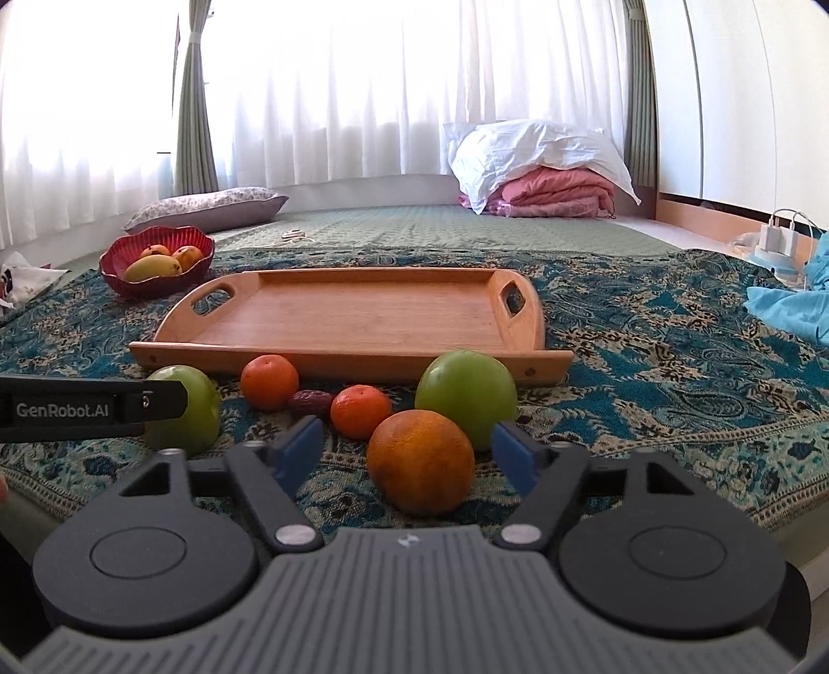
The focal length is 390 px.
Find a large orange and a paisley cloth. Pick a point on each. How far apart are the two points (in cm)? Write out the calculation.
Large orange: at (418, 459), depth ≈ 15.0 cm
Paisley cloth: at (674, 370), depth ≈ 27.1 cm
Offset in the image plane ≈ 22.1 cm
Depth offset = 27.1 - 15.0 = 12.1 cm
Straight-line distance = √(offset in the image plane² + depth offset²) = √(22.1² + 12.1²) = 25.2 cm
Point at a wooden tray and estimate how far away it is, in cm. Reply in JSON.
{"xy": [375, 324], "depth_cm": 36.7}
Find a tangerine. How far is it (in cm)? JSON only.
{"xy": [269, 382], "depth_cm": 23.9}
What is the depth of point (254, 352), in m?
0.275
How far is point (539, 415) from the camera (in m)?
0.228
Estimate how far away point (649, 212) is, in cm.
151.6
